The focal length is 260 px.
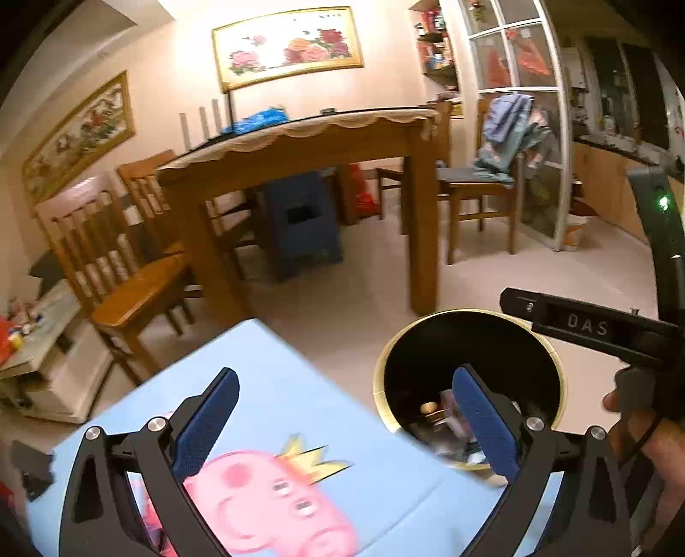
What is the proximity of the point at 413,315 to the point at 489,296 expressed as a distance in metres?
0.37

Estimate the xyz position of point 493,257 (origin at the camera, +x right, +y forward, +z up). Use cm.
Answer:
(84.4, 130.8, 21.5)

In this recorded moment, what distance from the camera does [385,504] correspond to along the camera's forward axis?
15.2cm

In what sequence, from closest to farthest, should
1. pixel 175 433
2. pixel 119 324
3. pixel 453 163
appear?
pixel 175 433 → pixel 119 324 → pixel 453 163

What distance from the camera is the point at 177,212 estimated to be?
61.0 cm

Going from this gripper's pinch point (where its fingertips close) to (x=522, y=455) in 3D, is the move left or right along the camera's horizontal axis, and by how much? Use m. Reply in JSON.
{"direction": "right", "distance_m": 0.052}

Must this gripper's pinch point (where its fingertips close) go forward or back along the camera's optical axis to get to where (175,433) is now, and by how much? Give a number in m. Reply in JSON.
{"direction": "back", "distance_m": 0.070}

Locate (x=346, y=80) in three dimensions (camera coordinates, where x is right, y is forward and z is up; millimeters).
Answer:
(22, 1654, 1794)

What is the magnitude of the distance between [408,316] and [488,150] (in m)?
1.00

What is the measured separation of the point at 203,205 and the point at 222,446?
678mm

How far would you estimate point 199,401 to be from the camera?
77 millimetres

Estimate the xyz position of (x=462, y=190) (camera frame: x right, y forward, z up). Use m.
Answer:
(0.551, 1.072, 0.490)

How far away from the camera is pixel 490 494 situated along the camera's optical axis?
0.14 meters

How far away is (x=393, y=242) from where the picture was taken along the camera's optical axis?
1.67 meters

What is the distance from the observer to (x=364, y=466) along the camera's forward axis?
0.18 meters

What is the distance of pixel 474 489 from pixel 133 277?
46.77 inches

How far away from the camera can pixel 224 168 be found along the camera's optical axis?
1.934 ft

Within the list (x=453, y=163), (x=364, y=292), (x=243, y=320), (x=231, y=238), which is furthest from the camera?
(x=453, y=163)

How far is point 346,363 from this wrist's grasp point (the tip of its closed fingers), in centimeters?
80.6

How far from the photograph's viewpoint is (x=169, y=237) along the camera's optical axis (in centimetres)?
106.3

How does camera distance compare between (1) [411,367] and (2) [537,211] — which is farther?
(2) [537,211]

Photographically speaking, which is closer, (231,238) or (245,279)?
(231,238)

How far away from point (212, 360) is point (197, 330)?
1.04 m

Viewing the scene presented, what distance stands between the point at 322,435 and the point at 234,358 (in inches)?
6.42

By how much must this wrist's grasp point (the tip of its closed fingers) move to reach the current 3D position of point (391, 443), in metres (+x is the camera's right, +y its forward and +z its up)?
(0.041, 0.069, -0.094)

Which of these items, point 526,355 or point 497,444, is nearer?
point 497,444

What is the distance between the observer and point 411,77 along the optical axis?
1707 millimetres
